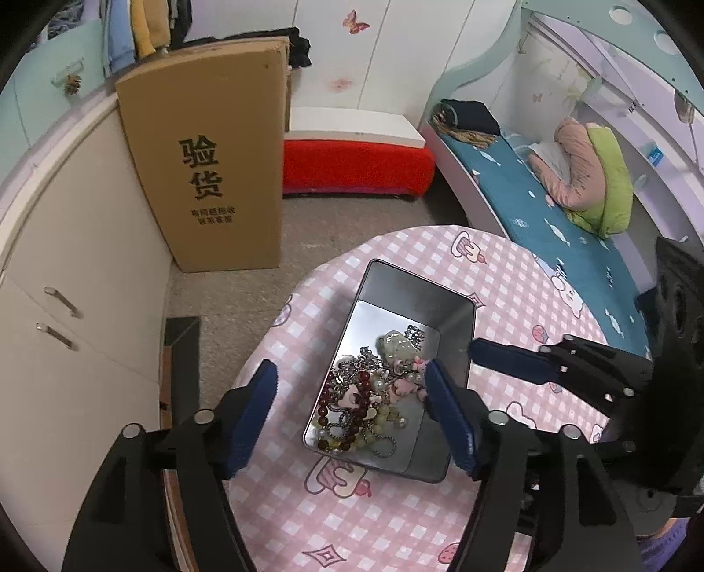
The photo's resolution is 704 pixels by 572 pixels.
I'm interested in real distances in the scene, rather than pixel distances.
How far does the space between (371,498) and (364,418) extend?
0.071 meters

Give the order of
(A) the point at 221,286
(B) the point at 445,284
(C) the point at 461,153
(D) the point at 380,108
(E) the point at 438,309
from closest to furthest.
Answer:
(E) the point at 438,309 → (B) the point at 445,284 → (A) the point at 221,286 → (C) the point at 461,153 → (D) the point at 380,108

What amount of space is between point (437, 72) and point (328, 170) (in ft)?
2.691

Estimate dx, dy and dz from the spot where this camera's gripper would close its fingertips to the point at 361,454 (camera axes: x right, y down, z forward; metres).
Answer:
(0.006, 0.091, 0.058)

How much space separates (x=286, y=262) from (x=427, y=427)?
0.995m

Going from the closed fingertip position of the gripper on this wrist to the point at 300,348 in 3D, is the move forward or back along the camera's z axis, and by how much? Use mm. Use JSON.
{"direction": "forward", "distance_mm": 97}

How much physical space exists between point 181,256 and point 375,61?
1.242 metres

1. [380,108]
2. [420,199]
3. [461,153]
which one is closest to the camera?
[461,153]

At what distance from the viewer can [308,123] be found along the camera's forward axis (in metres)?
1.008

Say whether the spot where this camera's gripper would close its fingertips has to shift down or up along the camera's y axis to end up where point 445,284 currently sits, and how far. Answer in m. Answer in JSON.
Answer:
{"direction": "up", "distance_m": 0.047}

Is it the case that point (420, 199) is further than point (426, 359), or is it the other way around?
point (420, 199)

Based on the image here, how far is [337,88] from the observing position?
1.060 m

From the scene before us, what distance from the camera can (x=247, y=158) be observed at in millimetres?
632

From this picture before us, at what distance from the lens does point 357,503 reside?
0.558ft

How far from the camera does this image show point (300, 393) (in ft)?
0.685

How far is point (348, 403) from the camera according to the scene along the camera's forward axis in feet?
0.656

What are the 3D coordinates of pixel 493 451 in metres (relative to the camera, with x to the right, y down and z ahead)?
(0.042, 0.047, 0.064)

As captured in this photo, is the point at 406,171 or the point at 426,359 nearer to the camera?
the point at 426,359

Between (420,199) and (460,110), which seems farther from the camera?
(420,199)

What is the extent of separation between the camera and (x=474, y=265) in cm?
31.7

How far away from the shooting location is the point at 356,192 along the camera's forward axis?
128.2 centimetres

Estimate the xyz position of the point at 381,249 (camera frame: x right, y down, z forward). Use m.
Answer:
(0.030, -0.050, 0.298)

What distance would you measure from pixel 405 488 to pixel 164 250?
1035 mm

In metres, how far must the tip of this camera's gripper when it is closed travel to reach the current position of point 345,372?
0.084

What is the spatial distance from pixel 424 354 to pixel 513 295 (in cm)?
16.2

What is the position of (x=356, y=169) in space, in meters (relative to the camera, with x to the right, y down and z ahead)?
(0.011, -0.574, 1.154)

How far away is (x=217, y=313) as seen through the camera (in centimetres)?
93.1
